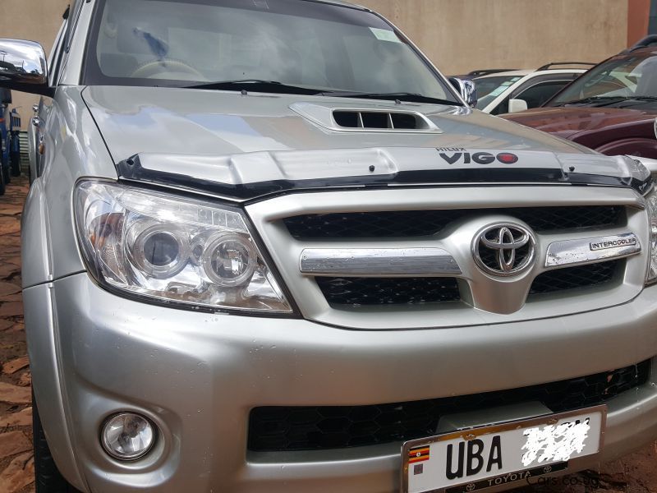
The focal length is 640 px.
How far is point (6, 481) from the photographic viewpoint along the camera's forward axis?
2.02m

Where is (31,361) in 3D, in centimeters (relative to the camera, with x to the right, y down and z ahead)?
(-64, 25, 137)

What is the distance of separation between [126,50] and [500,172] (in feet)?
4.74

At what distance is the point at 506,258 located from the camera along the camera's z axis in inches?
55.3

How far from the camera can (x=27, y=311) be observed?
1379 millimetres

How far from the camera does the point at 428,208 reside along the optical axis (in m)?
1.37

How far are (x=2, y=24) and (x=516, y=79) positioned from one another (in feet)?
30.1

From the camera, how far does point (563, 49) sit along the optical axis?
13188mm

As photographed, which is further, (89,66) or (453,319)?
(89,66)

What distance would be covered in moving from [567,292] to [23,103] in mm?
11942

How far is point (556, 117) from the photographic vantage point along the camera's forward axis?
403cm

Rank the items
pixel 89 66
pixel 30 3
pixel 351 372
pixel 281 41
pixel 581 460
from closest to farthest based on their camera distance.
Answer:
1. pixel 351 372
2. pixel 581 460
3. pixel 89 66
4. pixel 281 41
5. pixel 30 3

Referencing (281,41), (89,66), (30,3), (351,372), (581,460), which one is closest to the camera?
(351,372)

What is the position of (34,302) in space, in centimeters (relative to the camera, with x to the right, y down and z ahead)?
(-62, 12, 135)

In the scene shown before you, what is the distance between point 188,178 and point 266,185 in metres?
0.16

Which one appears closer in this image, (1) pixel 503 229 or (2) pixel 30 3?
(1) pixel 503 229

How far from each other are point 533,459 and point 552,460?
6cm

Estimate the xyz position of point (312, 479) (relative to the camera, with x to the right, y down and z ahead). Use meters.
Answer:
(-0.03, 0.46, 1.27)

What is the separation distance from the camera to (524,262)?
142cm

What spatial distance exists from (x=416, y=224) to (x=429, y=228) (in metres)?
0.03

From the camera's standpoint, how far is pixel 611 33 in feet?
44.0

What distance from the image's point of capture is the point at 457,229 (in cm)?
140

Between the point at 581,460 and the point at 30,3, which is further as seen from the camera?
the point at 30,3
